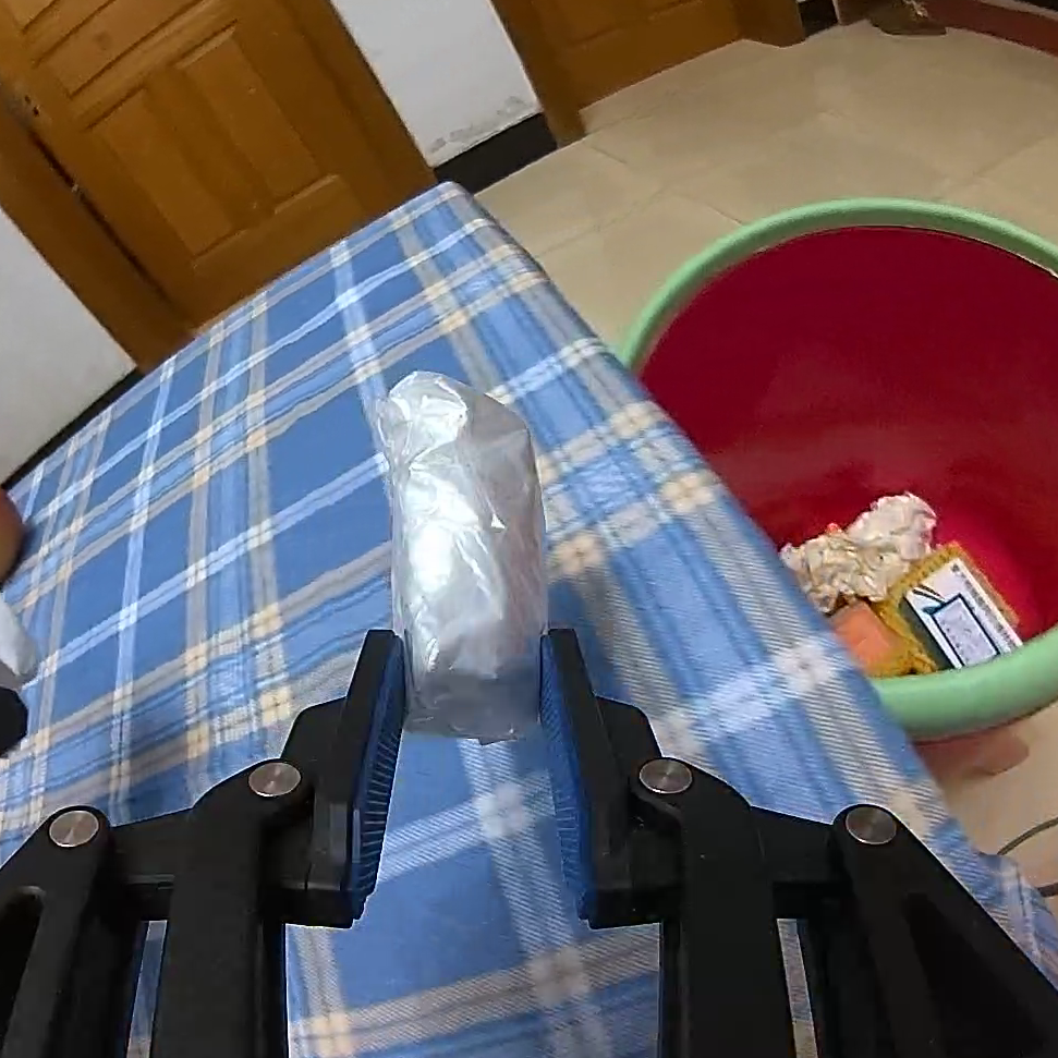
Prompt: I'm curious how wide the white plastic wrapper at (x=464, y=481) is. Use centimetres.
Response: 2.8 cm

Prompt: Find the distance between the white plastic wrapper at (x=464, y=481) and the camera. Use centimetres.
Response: 12.5 cm

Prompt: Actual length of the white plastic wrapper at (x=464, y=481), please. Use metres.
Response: 0.071 m

